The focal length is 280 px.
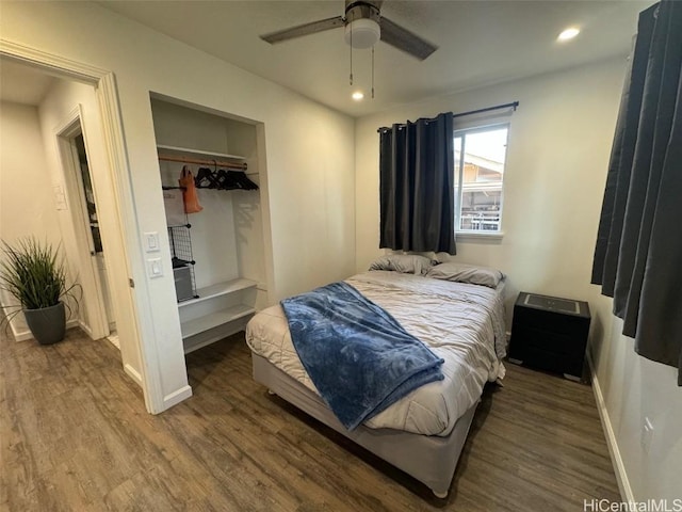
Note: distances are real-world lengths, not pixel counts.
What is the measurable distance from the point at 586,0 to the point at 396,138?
1808 mm

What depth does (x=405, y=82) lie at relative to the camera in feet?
8.82

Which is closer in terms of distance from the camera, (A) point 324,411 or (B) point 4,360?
(A) point 324,411

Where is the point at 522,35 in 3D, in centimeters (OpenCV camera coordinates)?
(127, -153, 196)

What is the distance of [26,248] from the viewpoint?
3182mm

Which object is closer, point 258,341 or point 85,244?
point 258,341

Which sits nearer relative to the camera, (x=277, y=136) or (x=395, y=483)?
(x=395, y=483)

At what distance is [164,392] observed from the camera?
2.10m

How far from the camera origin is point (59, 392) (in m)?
2.31

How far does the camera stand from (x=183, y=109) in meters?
2.75

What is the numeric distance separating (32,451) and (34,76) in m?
2.91

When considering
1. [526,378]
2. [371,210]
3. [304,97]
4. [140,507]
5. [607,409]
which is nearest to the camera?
[140,507]

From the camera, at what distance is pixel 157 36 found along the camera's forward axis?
188cm

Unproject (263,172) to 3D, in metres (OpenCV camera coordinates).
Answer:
(-0.75, -0.81, 2.73)

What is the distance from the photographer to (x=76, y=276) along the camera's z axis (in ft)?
10.8

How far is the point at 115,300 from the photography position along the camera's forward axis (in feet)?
8.02

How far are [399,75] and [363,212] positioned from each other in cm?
170

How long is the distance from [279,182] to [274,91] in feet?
2.77

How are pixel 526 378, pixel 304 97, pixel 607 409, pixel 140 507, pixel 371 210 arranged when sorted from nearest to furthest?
1. pixel 140 507
2. pixel 607 409
3. pixel 526 378
4. pixel 304 97
5. pixel 371 210

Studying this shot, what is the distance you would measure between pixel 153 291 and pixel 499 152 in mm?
3359

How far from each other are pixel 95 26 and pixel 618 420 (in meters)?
3.81

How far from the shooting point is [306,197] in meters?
3.16

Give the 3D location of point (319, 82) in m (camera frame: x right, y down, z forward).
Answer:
(-0.21, -1.64, 2.67)
